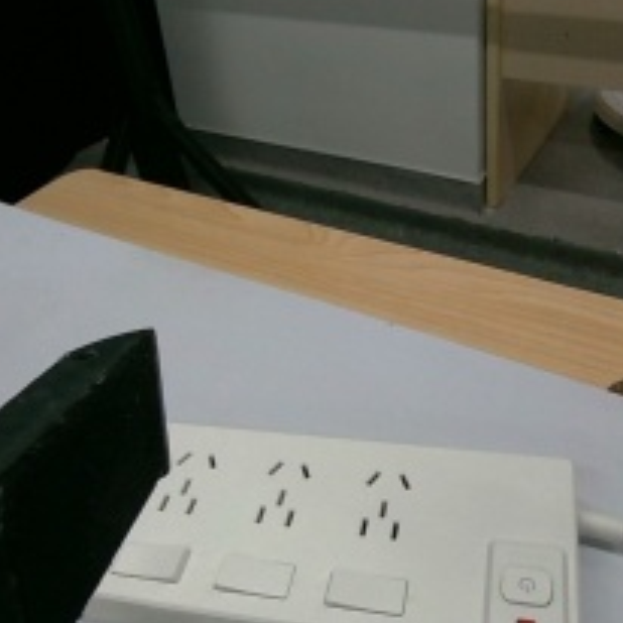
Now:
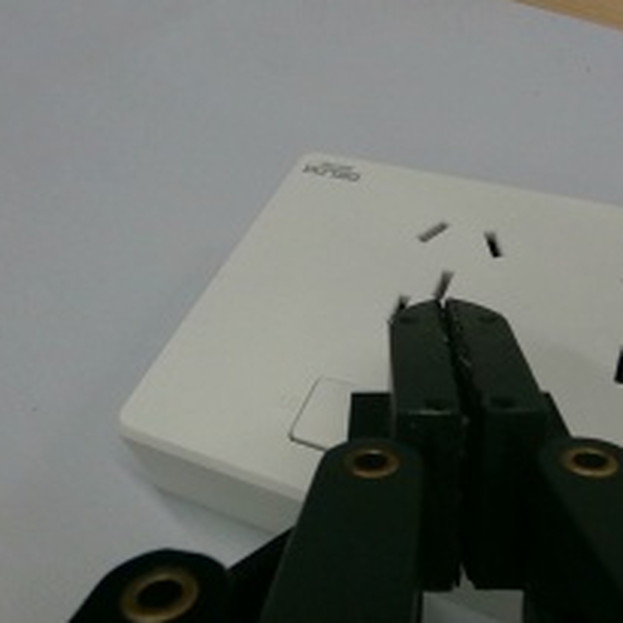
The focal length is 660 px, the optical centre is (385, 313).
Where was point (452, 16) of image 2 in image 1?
[224, 297]
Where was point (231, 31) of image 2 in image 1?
[87, 320]
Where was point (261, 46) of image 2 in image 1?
[107, 331]
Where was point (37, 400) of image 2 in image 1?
out of view
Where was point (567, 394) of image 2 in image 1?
[233, 532]
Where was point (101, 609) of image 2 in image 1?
on the gripper
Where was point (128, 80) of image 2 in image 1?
[21, 364]
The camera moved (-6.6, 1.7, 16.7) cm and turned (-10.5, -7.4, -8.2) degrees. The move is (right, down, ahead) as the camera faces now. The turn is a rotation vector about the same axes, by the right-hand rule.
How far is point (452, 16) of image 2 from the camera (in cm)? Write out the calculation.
Same point in image 1: (224, 297)
Lens distortion: small
With the camera's turn undone = (224, 297) rotated by (10.5, 7.4, 8.2) degrees = (322, 159)
Shift in y = 159 - 16 = 143 px
Pixels from centre = 159 - 313 = -154 px
Depth = (focal length × move down - pixels from centre × move ahead) / shift = (660 × 1.7 - (-154) × 16.7) / 143 = (1122 - (-2571.8)) / 143 = 3693.8 / 143 = 25.8 cm
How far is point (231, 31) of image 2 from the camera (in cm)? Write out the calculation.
Same point in image 1: (87, 320)
Lens distortion: small
With the camera's turn undone = (87, 320) rotated by (10.5, 7.4, 8.2) degrees = (190, 165)
Shift in y = 165 - 31 = 134 px
Pixels from centre = 165 - 313 = -148 px
Depth = (focal length × move down - pixels from centre × move ahead) / shift = (660 × 1.7 - (-148) × 16.7) / 134 = (1122 - (-2471.6)) / 134 = 3593.6 / 134 = 26.8 cm
